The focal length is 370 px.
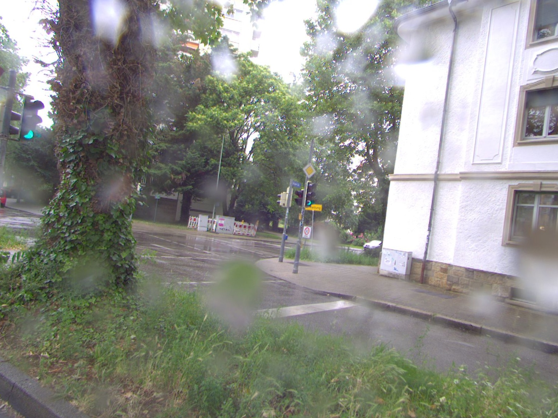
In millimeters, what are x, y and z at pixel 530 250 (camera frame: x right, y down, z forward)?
(7374, 1163, 10464)

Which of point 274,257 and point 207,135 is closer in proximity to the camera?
point 274,257

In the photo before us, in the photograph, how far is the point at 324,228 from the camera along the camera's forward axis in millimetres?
54425

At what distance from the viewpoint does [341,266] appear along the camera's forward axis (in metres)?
16.4

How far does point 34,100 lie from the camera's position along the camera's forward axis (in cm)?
739

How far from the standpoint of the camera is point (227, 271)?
37.0 ft

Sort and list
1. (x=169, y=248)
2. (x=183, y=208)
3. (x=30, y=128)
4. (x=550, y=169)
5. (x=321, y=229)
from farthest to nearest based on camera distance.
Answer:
1. (x=321, y=229)
2. (x=183, y=208)
3. (x=169, y=248)
4. (x=550, y=169)
5. (x=30, y=128)

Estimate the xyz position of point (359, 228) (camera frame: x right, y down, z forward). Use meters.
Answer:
(14.98, 3.51, 68.00)

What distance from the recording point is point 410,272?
1348 centimetres

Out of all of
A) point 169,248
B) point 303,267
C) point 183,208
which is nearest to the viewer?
point 303,267

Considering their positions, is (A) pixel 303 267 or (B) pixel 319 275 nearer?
(B) pixel 319 275

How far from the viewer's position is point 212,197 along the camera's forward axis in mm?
39657

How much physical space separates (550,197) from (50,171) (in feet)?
142

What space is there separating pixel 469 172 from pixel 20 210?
12.1 metres

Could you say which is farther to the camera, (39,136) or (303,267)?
(303,267)

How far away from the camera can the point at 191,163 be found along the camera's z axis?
3267 cm

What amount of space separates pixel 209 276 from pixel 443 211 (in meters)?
8.44

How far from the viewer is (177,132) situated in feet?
118

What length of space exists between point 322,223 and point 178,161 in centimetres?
2571

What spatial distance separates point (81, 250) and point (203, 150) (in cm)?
3514

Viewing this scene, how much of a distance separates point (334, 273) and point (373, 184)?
1214cm

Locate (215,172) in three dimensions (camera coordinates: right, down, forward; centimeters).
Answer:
(-566, -314, 3380)

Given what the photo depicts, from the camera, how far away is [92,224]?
4302mm
